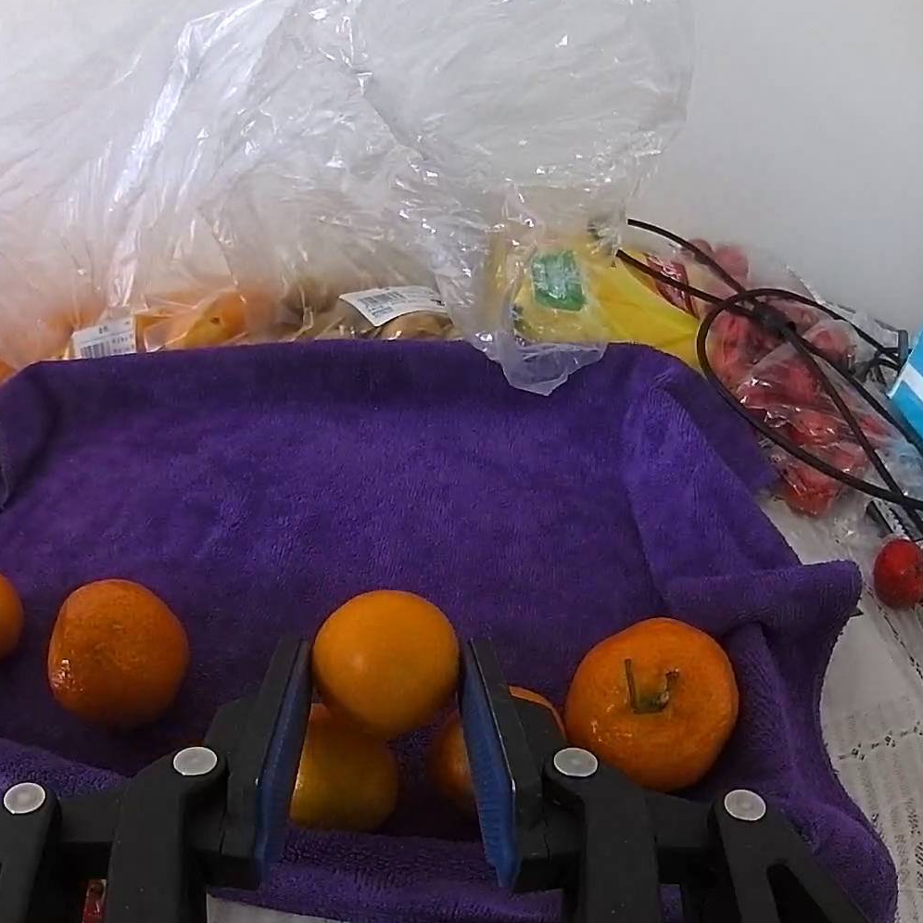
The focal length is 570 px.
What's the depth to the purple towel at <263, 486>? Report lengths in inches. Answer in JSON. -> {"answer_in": 9}
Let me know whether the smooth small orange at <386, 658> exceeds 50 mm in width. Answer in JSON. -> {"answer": false}
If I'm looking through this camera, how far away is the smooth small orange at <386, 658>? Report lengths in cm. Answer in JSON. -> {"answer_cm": 10}
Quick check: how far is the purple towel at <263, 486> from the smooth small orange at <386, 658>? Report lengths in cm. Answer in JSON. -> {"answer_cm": 14}
